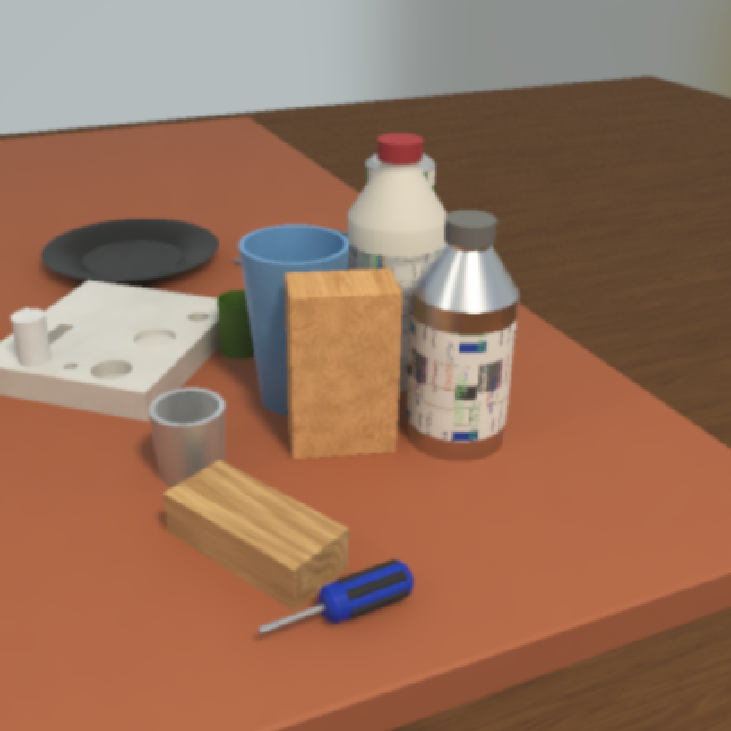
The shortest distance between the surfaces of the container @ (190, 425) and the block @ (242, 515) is 13 millimeters.
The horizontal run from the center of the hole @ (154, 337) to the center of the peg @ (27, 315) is 85 millimeters.
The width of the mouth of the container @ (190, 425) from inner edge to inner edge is 37 millimeters.
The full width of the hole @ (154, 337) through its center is 31 millimeters.
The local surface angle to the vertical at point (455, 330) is 0°.
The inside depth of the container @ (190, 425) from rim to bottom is 44 millimeters.
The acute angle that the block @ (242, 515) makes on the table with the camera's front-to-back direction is 52°.
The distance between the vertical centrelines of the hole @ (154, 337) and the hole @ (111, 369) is 53 millimeters.
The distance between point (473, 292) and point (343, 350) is 84 millimeters.
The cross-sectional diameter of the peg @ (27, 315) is 22 millimeters.
